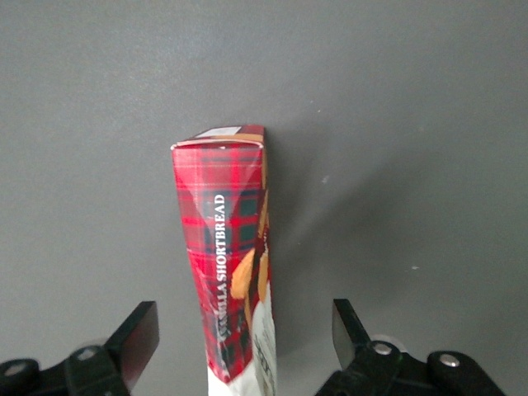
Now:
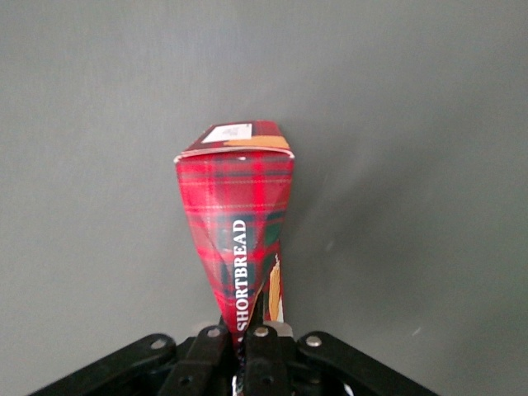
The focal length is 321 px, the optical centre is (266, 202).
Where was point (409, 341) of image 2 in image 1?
[408, 277]
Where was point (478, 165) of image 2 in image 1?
[474, 92]
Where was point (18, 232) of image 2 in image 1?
[29, 170]
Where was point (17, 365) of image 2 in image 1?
[36, 300]
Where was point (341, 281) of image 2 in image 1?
[338, 215]
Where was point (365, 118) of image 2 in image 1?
[356, 46]
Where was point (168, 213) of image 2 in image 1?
[168, 148]
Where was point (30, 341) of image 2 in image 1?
[46, 278]
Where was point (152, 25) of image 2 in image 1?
out of view
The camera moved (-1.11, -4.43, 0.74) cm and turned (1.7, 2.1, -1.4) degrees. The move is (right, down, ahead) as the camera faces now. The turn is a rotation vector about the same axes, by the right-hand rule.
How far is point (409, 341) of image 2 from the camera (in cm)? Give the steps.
Same point in image 1: (408, 277)
Lens distortion: small
Corrected for the turn = (408, 277) rotated by (-1.7, -2.1, 1.4) degrees = (393, 289)
Shift in y = 289 − 341 = -52 px
Pixels from centre = 289 − 202 = 87 px
Depth = (focal length × move down − pixels from centre × move ahead) / shift = (321 × (-4.43) − 87 × 0.74) / (-52) = (-1422.03 − 64.38) / (-52) = -1486.41 / (-52) = 28.6 cm
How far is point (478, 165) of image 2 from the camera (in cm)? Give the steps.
Same point in image 1: (474, 92)
Lens distortion: small
Corrected for the turn = (474, 92) rotated by (-1.7, -2.1, 1.4) degrees = (458, 110)
Shift in y = 110 − 165 = -55 px
Pixels from centre = 110 − 202 = -92 px
Depth = (focal length × move down − pixels from centre × move ahead) / shift = (321 × (-4.43) − (-92) × 0.74) / (-55) = (-1422.03 − (-68.08)) / (-55) = -1353.95 / (-55) = 24.6 cm
